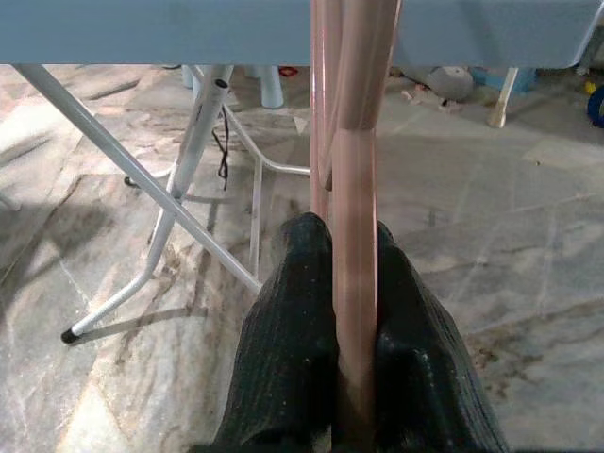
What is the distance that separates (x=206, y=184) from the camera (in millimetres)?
1152

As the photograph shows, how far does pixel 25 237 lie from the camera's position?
1001 millimetres

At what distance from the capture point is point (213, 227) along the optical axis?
3.414 ft

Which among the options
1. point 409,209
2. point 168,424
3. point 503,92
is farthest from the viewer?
point 503,92

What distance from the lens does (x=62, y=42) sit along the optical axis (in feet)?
0.72

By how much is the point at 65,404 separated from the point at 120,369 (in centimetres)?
10.8

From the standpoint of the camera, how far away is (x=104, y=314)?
801 mm

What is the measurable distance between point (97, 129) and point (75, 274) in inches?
22.43

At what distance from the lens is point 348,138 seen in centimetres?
6.1

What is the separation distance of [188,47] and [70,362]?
808 mm

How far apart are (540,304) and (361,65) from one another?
3.465 ft

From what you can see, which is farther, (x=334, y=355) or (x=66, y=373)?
(x=66, y=373)

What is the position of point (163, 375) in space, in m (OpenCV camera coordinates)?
(-0.285, 0.312, 0.785)

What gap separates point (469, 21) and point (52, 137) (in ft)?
4.66

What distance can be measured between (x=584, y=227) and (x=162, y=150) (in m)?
1.30

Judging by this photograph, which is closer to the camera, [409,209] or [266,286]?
[266,286]

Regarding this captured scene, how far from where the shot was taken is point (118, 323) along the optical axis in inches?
33.55

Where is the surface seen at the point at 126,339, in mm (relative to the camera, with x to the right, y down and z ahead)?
(-381, 252, 829)

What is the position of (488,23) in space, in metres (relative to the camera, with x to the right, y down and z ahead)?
(0.107, -0.116, 0.220)

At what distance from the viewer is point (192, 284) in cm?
92.1

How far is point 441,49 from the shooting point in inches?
9.15

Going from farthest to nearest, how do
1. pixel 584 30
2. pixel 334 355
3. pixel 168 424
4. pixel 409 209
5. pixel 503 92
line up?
pixel 503 92 → pixel 409 209 → pixel 168 424 → pixel 584 30 → pixel 334 355

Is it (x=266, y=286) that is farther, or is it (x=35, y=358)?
(x=35, y=358)
